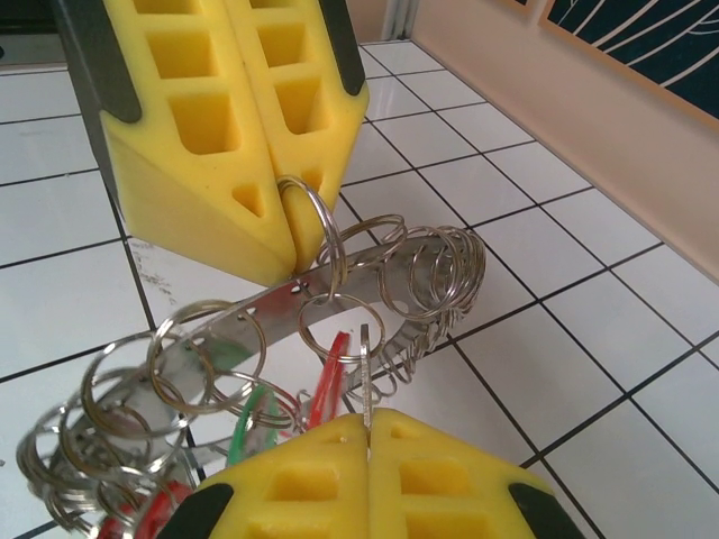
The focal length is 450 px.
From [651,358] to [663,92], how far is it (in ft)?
0.971

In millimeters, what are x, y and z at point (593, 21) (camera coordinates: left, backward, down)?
(-274, -514, -295)

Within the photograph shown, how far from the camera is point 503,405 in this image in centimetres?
32.0

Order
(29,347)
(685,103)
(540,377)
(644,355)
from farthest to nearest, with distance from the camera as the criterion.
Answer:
(685,103), (644,355), (540,377), (29,347)

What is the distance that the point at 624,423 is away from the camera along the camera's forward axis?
0.325 metres

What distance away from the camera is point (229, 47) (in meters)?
0.078

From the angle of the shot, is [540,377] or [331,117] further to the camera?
[540,377]

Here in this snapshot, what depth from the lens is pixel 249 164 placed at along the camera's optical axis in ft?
0.256

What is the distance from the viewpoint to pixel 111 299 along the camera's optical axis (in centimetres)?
32.7

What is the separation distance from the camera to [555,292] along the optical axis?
402 millimetres

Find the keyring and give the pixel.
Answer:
[242,318]

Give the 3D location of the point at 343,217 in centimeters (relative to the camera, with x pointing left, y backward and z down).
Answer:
(1.5, -42.4, -5.4)

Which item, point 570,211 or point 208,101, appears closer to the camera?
point 208,101

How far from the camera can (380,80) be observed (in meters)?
0.625

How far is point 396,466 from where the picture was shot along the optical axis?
2.68 inches

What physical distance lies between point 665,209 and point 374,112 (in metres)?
0.360

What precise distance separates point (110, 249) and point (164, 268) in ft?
0.159

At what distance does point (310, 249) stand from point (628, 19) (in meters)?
0.571
